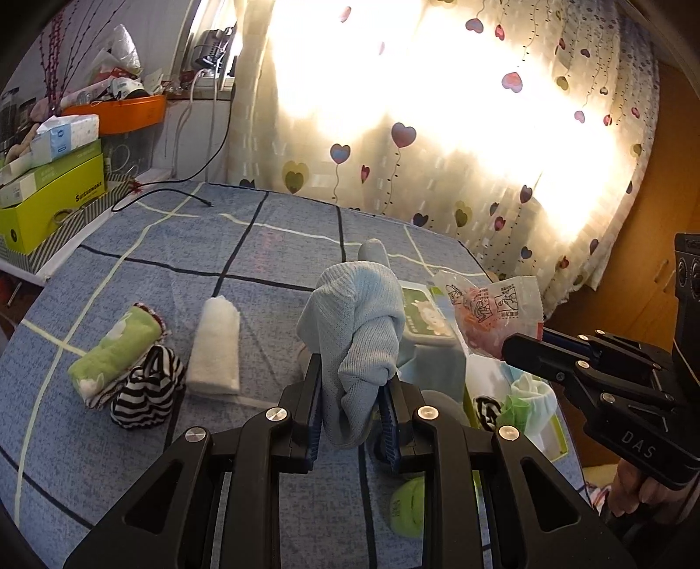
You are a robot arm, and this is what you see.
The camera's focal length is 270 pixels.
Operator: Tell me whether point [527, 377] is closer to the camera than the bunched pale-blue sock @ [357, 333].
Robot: no
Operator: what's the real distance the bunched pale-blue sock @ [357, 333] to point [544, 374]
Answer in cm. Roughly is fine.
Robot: The 3D distance between the bunched pale-blue sock @ [357, 333] and point [544, 374] comes to 10 cm.
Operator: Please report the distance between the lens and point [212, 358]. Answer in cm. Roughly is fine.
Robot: The distance from the camera to point [212, 358] is 21 cm.
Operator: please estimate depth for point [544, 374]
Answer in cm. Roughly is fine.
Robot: Looking through the camera, point [544, 374] is about 11 cm away.
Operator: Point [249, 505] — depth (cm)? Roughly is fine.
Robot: Point [249, 505] sits 4 cm from the camera.
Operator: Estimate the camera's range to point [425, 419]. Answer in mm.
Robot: The depth of point [425, 419] is 74 mm.
